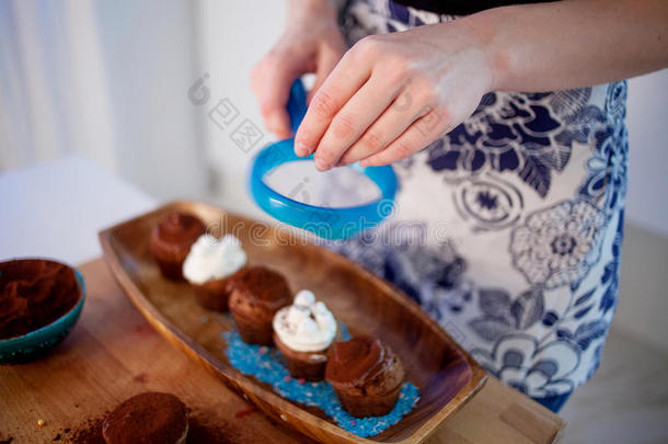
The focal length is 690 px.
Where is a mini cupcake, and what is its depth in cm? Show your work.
Location: (304, 336)
Endpoints: (302, 289), (307, 379)
Size in the image = sqrt((307 - 302)^2 + (379 - 289)^2) = 90 px
Real size ≈ 5.7 cm
Distance = focal length * real size / size in the image = 690 * 5.7 / 90 = 43.7 cm
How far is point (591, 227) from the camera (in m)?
0.442
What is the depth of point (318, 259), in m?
0.521
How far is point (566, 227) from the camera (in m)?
0.453
